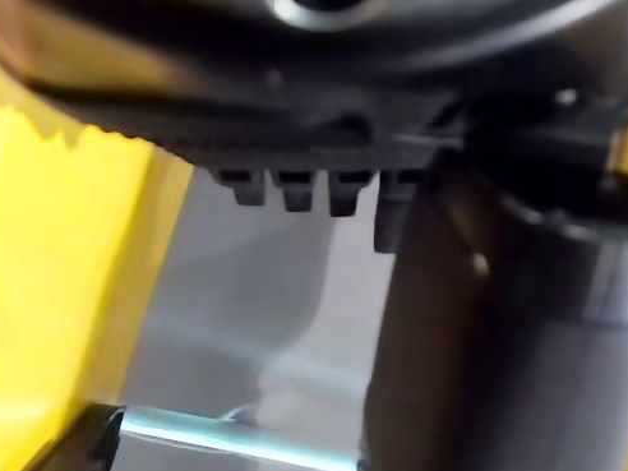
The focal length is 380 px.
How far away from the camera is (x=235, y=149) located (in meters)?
0.067

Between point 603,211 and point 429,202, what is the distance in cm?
2.1

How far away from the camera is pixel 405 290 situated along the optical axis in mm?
61

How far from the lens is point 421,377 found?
0.055 metres

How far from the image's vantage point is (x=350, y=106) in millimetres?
51

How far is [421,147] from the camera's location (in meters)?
0.058

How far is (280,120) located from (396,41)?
0.059 ft

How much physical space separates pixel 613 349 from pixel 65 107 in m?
0.077

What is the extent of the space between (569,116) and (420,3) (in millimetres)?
25

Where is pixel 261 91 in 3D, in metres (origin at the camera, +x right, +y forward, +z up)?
(-0.007, 0.049, 0.018)

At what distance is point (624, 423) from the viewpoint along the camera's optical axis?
0.145ft

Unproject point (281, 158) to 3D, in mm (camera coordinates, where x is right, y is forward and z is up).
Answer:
(-6, 71, 14)

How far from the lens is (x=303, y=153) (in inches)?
2.62

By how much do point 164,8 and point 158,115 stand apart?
1.4 cm

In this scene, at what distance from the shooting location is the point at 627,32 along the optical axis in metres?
0.042

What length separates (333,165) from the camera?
0.239 ft

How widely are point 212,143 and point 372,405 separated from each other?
0.055 m

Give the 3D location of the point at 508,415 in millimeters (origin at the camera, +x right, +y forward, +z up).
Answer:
(24, 45, -22)
